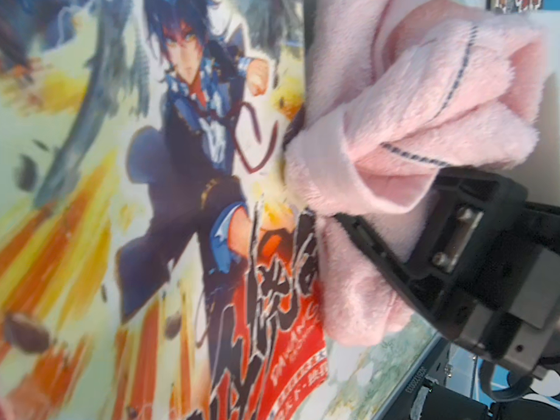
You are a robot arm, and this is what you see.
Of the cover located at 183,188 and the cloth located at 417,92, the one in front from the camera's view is the cover.
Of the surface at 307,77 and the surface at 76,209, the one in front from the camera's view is the surface at 76,209.
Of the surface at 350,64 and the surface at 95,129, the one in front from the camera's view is the surface at 95,129.
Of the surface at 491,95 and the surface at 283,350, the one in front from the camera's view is the surface at 491,95.
